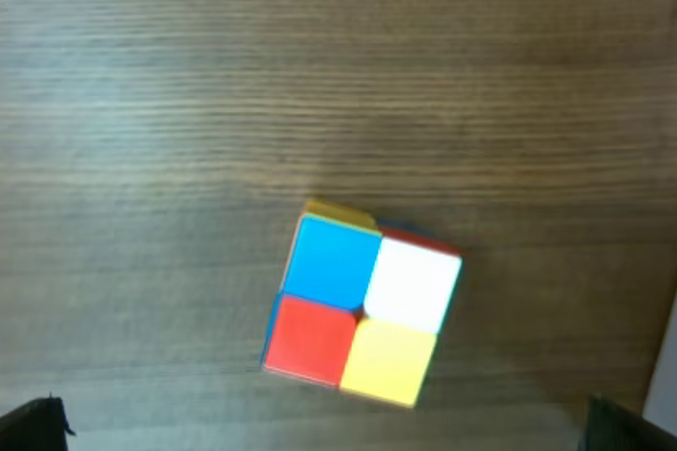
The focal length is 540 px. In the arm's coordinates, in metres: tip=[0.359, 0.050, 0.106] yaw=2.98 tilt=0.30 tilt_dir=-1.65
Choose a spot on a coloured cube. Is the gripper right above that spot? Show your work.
Coloured cube: at (370, 273)
Where the gripper would land: (328, 316)
Error right in the picture ≈ 0.012 m
Error up in the picture ≈ 0.013 m
Picture right, in the arm's axes = (cos(yaw), sin(yaw)) = (cos(2.98), sin(2.98)) = (-0.987, 0.161)
Picture up, in the arm's axes = (-sin(yaw), cos(yaw)) = (-0.161, -0.987)
Move = error right × picture right + error up × picture up = 0.012 × (-0.987, 0.161) + 0.013 × (-0.161, -0.987) = (-0.014, -0.011) m
Goal = tip + move = (0.359, 0.050) + (-0.014, -0.011) = (0.345, 0.039) m
Length of the move = √((-0.014)² + (-0.011)²) = 0.018 m
Lined up (within 0.02 m)? 0.018 < 0.02, so yes
